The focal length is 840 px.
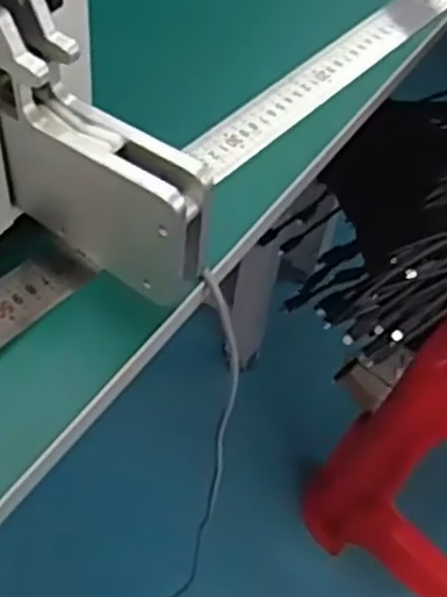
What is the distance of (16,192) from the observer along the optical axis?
0.490 metres

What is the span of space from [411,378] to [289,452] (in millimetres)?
312

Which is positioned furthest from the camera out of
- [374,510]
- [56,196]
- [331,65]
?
[374,510]

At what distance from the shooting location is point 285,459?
121.8 cm

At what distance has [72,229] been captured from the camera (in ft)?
1.538

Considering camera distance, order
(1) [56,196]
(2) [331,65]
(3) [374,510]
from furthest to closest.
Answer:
1. (3) [374,510]
2. (2) [331,65]
3. (1) [56,196]

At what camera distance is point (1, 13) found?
37.2 cm

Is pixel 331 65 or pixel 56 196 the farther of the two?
pixel 331 65

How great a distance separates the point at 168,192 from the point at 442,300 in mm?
431

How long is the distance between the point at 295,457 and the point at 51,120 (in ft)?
2.879

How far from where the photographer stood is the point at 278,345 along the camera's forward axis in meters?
1.229

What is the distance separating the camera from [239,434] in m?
1.231

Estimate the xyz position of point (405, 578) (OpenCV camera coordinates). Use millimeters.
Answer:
(223, 342, 1089)

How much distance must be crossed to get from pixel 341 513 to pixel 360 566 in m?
0.106

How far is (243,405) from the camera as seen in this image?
1.225 metres

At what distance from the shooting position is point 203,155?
56.4 cm

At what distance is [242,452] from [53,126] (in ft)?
2.890

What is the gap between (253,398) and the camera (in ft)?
4.020

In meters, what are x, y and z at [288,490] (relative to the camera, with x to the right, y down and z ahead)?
(0.090, 0.268, 1.223)

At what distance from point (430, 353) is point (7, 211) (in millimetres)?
567

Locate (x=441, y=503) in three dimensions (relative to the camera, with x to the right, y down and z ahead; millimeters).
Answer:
(304, 283, 1225)
